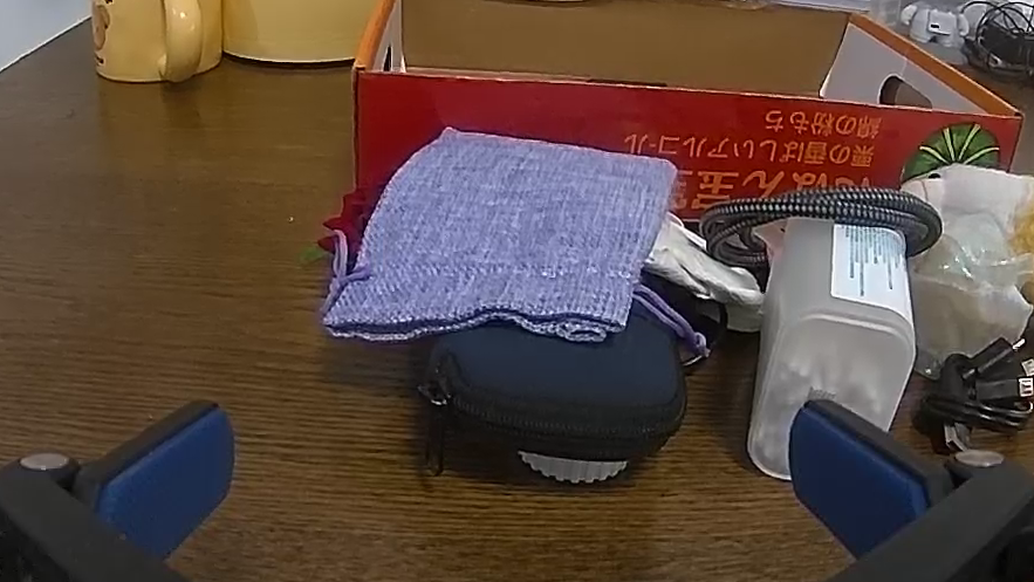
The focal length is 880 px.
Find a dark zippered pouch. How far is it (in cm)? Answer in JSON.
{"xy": [587, 401], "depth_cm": 22.3}
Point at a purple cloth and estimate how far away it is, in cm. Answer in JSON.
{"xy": [528, 231], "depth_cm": 27.9}
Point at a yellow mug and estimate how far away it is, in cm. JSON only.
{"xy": [151, 4], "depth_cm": 53.9}
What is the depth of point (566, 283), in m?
0.247
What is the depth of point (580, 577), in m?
0.216
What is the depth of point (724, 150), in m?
0.387
